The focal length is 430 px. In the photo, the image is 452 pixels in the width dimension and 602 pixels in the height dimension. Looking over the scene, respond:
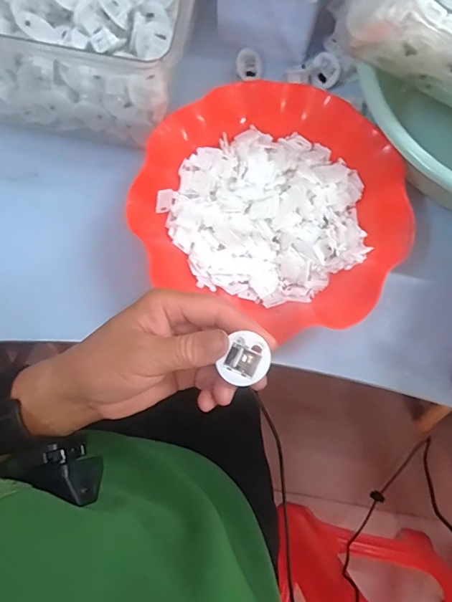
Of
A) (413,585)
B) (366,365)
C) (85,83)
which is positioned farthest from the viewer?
(413,585)

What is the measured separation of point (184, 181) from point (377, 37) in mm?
183

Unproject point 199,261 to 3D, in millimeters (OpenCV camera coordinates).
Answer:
(-23, -35, 374)

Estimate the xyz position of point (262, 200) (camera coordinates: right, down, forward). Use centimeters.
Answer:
(3.4, -9.2, 39.3)

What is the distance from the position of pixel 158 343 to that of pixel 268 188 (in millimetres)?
201

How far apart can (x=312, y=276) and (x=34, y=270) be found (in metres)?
0.310

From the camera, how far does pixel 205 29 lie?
44.8 cm

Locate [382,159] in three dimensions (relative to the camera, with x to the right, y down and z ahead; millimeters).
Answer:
(132, -120, 363)

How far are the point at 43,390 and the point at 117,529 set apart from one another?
4.01 inches

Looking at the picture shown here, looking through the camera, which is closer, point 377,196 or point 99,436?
point 377,196

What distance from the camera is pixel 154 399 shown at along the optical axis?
0.293m

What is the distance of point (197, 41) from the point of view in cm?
45.4

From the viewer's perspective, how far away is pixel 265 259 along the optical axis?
39.4 centimetres

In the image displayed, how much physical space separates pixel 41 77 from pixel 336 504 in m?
1.030

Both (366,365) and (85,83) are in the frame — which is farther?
(366,365)

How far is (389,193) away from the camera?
1.191ft

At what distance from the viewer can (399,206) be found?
35.5cm

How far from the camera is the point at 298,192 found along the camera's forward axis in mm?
387

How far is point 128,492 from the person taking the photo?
0.345 metres

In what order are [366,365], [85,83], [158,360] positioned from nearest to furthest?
[158,360] → [85,83] → [366,365]

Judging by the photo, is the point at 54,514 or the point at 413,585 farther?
the point at 413,585

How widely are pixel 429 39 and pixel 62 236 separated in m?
0.377

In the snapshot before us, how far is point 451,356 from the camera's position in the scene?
0.381 metres
